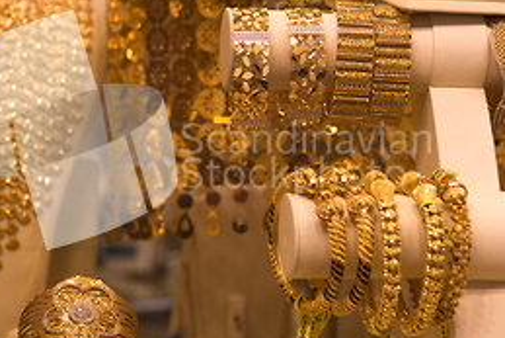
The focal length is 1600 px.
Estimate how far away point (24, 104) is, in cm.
100.1
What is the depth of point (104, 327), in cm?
82.7
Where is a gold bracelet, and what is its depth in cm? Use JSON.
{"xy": [431, 258], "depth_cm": 77.1}
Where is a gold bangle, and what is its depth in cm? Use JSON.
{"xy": [390, 256], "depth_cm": 77.0}
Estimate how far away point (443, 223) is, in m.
0.777
